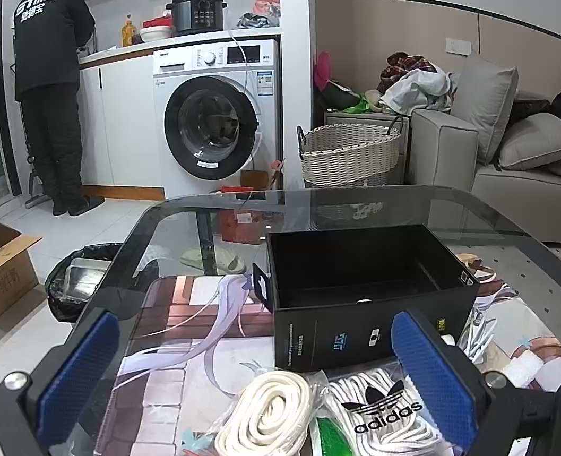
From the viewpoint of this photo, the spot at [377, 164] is 1.219 m away.
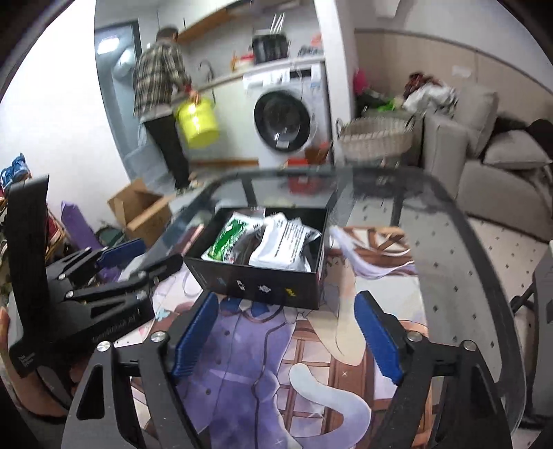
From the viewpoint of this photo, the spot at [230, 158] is 1.871 m away.
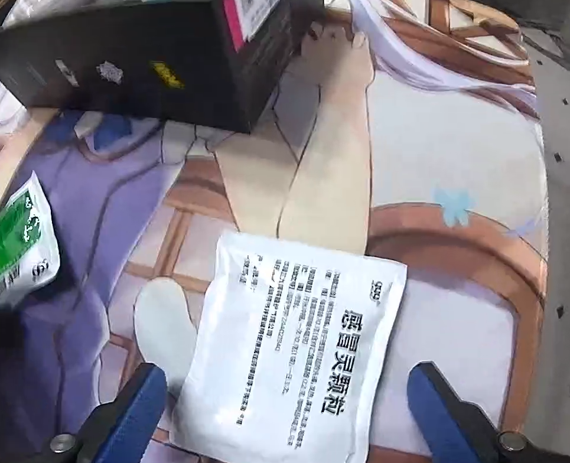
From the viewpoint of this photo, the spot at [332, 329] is 0.129 m away.
